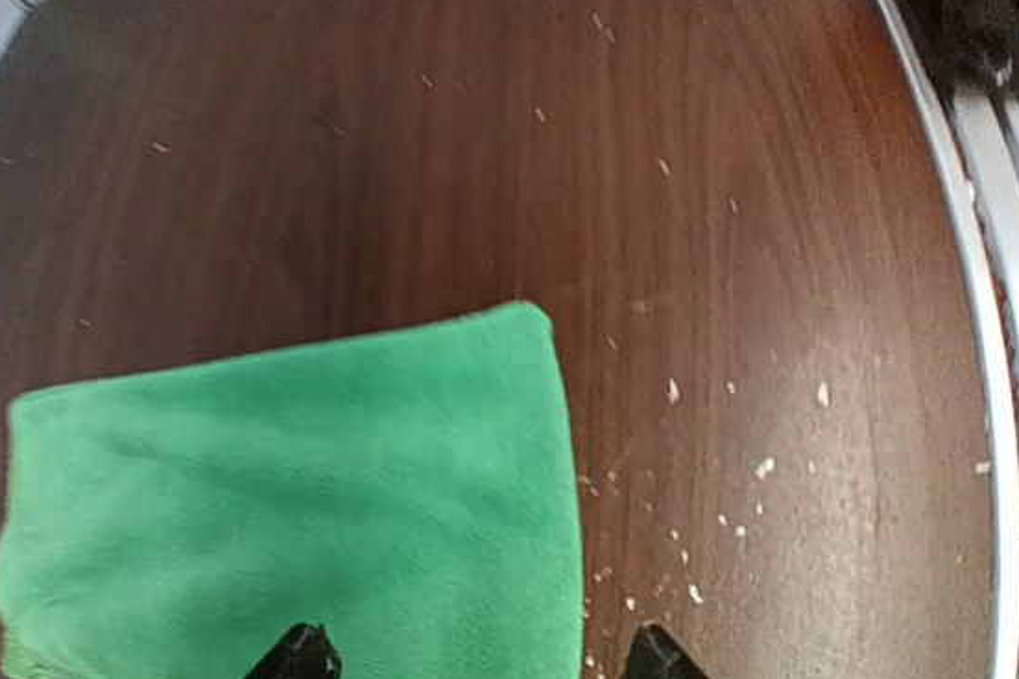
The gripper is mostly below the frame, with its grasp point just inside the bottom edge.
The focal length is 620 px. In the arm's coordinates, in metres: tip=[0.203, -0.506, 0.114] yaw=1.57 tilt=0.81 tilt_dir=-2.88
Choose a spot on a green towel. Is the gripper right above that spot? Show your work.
Green towel: pixel (305, 504)
Where the gripper would land: (556, 609)
Gap right in the picture ≈ -0.089 m
Gap up in the picture ≈ 0.034 m
Picture right, in the arm's axes = (cos(yaw), sin(yaw)) = (cos(1.57), sin(1.57)) = (0.001, 1.000)
Picture up, in the arm's axes = (-sin(yaw), cos(yaw)) = (-1.000, 0.001)
Move = gap right × picture right + gap up × picture up = -0.089 × (0.001, 1.000) + 0.034 × (-1.000, 0.001) = (-0.034, -0.089) m
New position = tip + move = (0.203, -0.506) + (-0.034, -0.089) = (0.169, -0.595) m
Distance to move = √((-0.034)² + (-0.089)²) = 0.095 m
Lined up (within 0.02 m)? 0.095 ≥ 0.02, so no
